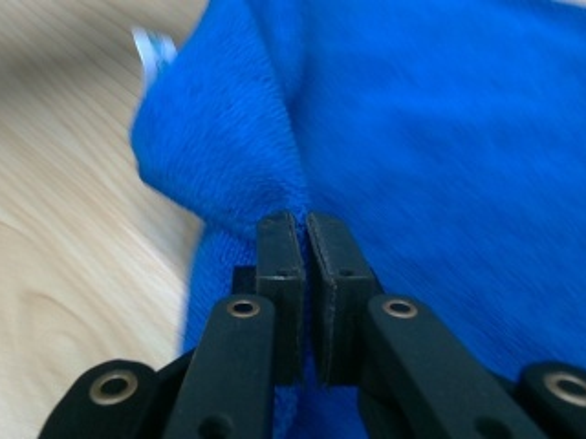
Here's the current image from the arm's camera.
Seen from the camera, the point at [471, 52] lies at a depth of 20 centimetres.
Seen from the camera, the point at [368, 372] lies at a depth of 7 centimetres.
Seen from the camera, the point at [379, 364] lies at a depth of 6 centimetres.
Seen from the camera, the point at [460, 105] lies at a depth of 18 centimetres.
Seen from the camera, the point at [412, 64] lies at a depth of 20 centimetres.
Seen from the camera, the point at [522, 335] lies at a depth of 10 centimetres.
